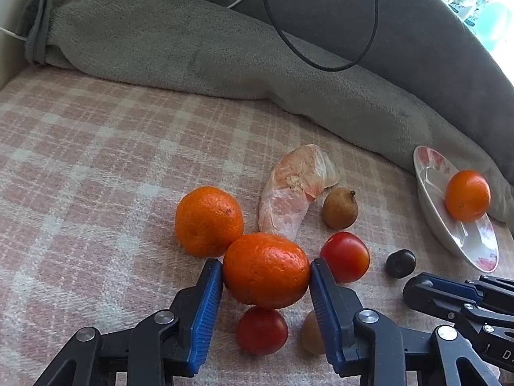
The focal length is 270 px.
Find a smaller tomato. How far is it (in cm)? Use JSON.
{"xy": [343, 252], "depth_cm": 15.5}
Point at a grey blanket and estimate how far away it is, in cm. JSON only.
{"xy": [99, 23], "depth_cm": 16.3}
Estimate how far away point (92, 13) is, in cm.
15.4
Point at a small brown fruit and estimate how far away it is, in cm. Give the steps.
Location: (341, 210)
Edges: (322, 208), (357, 208)
Apparent size = 357 - 322 = 35 px
Actual size ≈ 2.5 cm
Depth = focal length * actual size / apparent size = 270 * 2.5 / 35 = 19.3 cm
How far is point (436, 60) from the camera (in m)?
0.24
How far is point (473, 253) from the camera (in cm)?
24.7
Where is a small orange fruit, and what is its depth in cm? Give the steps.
Location: (209, 222)
Edges: (174, 221), (243, 221)
Apparent size = 243 - 174 = 69 px
Actual size ≈ 3.4 cm
Depth = focal length * actual size / apparent size = 270 * 3.4 / 69 = 13.3 cm
